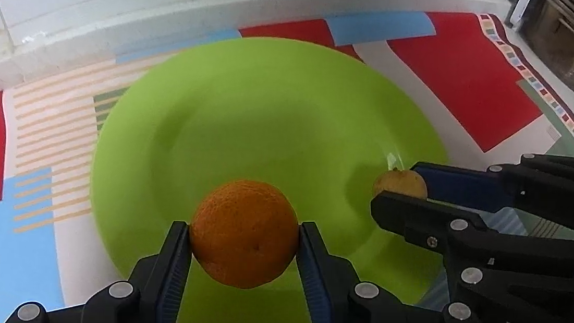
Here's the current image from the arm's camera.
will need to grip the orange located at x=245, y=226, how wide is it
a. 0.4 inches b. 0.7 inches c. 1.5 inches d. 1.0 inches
c. 1.5 inches
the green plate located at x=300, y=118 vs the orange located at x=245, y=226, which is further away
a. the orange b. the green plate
b. the green plate
